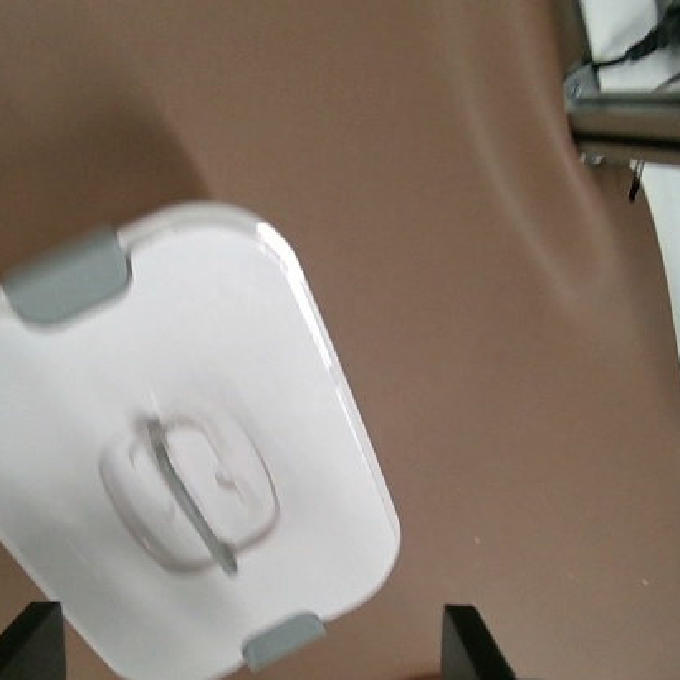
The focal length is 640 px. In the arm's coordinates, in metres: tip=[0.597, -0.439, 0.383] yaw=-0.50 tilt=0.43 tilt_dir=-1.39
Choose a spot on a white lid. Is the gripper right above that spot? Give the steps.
White lid: at (172, 349)
Going straight down, the gripper lands at: (159, 348)
Offset right in the image ~ 0.007 m
Offset up in the image ~ -0.001 m
Image right, in the arm's axes = (cos(yaw), sin(yaw)) = (cos(-0.50), sin(-0.50)) = (0.878, -0.479)
Image up, in the arm's axes = (-sin(yaw), cos(yaw)) = (0.479, 0.878)
Move = offset right * image right + offset up * image up = 0.007 * (0.878, -0.479) + (-0.001) * (0.479, 0.878) = (0.006, -0.004) m
Goal = tip + move = (0.597, -0.439) + (0.006, -0.004) = (0.603, -0.443) m
Length of the move = sqrt(0.006**2 + (-0.004)**2) = 0.007 m
Lined up (within 0.02 m)? 0.007 < 0.02, so yes
